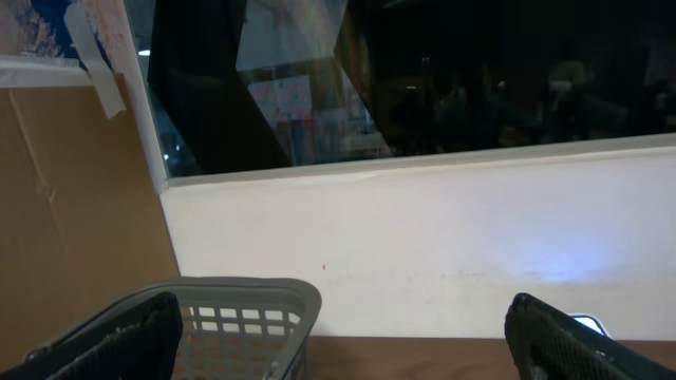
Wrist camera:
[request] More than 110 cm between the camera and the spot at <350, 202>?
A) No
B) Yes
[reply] A)
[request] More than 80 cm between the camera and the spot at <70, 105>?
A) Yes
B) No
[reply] B)
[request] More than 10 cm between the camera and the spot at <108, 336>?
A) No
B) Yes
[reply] A)
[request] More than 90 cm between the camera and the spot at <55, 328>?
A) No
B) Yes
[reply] A)
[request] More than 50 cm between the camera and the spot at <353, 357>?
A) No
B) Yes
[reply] B)
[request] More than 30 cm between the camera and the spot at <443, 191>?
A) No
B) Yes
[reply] B)
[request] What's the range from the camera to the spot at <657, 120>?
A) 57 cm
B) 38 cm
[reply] A)
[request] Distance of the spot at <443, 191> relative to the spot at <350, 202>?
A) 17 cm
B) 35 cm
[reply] A)
